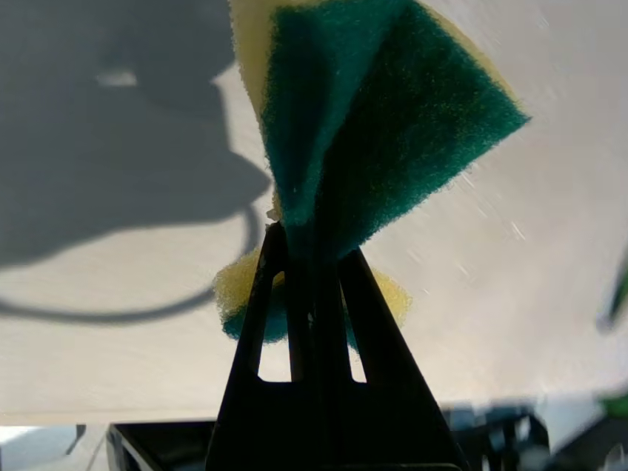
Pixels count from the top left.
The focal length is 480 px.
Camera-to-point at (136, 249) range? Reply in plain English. The distance between the lens and the point at (136, 249) is 32.7 cm.
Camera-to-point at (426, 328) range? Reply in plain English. The distance between the lens and the point at (426, 328) is 44.2 cm.
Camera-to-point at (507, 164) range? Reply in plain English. The distance between the lens and the point at (507, 164) is 41.1 cm.
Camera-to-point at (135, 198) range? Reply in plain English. The distance between the lens and the point at (135, 198) is 31.4 cm.
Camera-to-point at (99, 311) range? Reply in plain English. The distance between the lens and the point at (99, 311) is 32.6 cm.
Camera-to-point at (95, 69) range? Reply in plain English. The distance between the lens and the point at (95, 69) is 27.6 cm.
